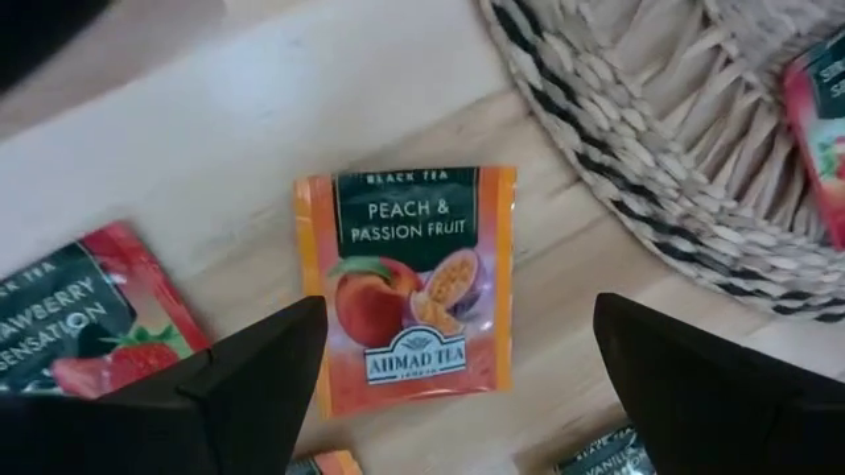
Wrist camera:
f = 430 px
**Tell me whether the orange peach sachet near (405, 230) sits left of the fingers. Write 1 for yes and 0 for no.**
1

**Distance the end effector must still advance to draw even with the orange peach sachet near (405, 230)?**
Around 1.0 inches forward.

